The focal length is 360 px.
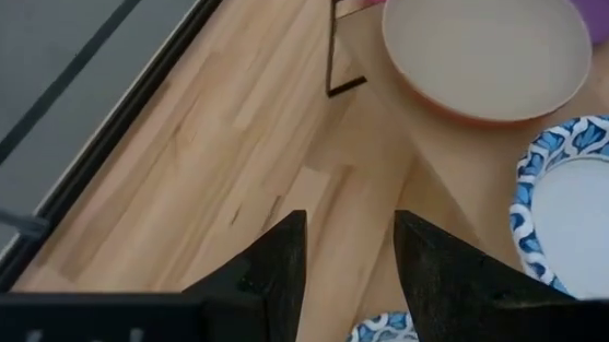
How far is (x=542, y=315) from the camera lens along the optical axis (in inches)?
1.75

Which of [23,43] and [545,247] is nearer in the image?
[545,247]

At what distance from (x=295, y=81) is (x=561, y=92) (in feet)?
1.131

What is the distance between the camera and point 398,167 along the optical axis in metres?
0.482

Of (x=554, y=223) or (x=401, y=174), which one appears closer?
(x=554, y=223)

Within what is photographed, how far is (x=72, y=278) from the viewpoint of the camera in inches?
16.99

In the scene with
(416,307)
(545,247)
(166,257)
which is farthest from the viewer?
(166,257)

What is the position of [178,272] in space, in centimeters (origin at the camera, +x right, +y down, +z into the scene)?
(-15.0, 12.2, 43.3)

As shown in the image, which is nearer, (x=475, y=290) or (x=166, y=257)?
(x=475, y=290)

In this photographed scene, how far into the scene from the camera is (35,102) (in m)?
1.658

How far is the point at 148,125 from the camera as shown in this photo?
51.2 centimetres

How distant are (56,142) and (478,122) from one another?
1763mm

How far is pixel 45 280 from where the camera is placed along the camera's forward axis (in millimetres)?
431

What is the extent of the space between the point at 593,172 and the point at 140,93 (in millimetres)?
550

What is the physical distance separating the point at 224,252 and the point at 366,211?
0.186m

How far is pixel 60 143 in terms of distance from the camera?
1.570 m

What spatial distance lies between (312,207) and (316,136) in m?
0.105

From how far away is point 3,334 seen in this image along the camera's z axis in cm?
3.6

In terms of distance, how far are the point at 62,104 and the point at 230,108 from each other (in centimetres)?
151.9

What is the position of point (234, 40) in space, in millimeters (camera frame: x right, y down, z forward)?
(-111, -208, 571)

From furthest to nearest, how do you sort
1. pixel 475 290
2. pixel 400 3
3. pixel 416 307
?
1. pixel 400 3
2. pixel 416 307
3. pixel 475 290

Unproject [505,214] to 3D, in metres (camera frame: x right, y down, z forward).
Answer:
(0.179, 0.039, 0.304)

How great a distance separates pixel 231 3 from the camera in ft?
1.979
